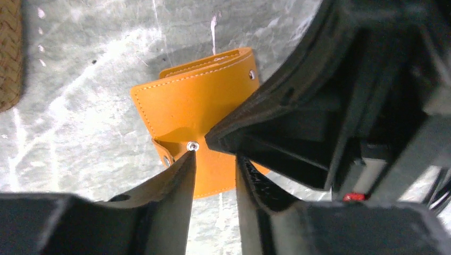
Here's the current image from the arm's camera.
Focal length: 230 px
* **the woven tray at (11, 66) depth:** 5.1 inches.
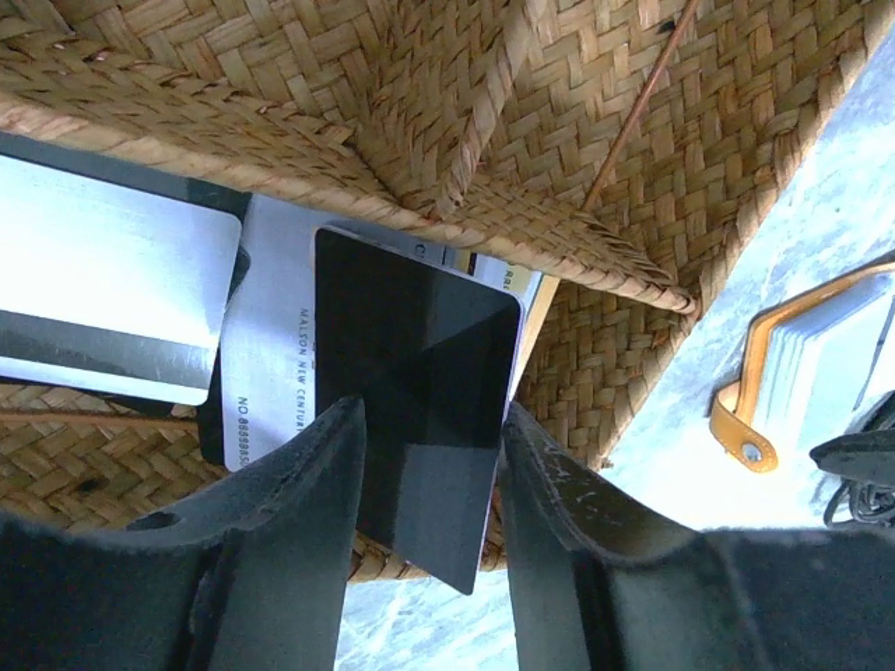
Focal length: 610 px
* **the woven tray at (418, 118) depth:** 5.0 inches.
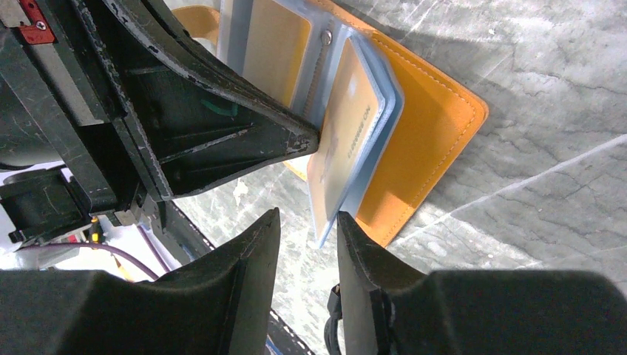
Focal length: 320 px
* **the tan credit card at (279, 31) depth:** 6.0 inches.
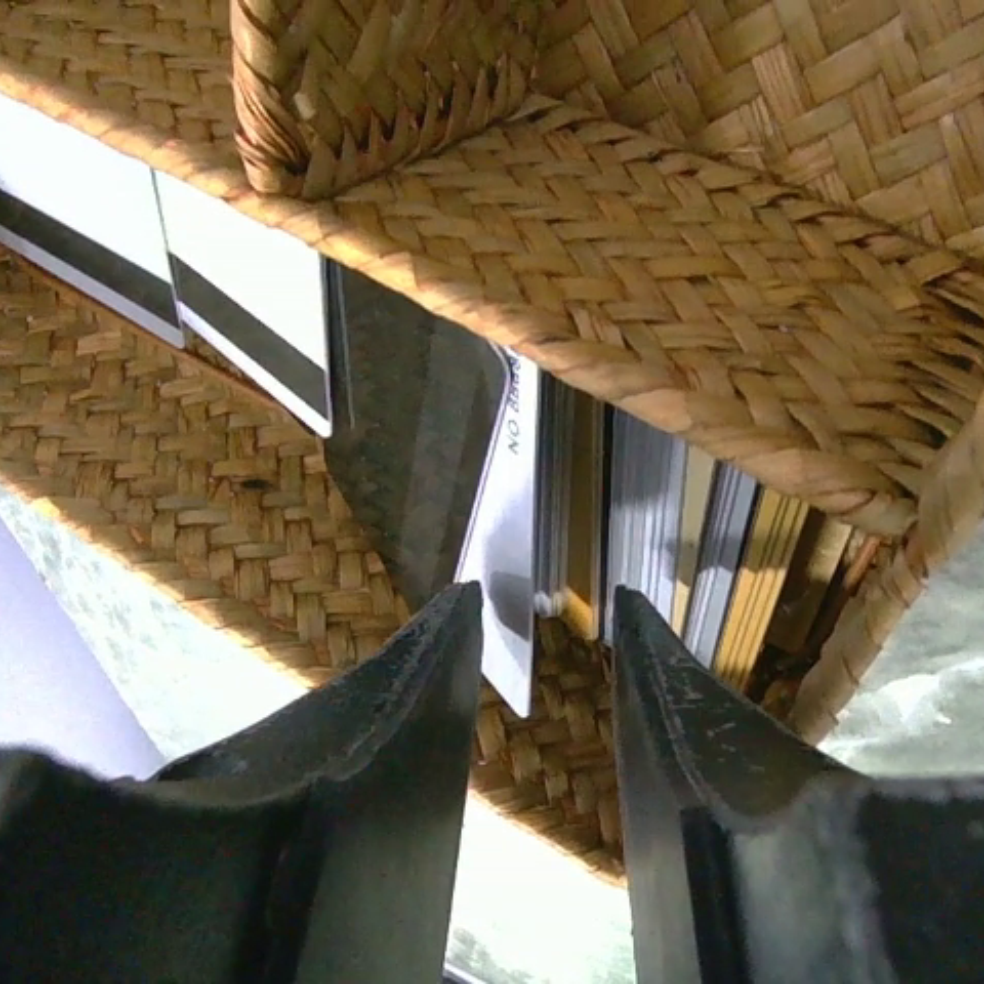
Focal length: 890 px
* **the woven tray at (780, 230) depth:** 4.9 inches.
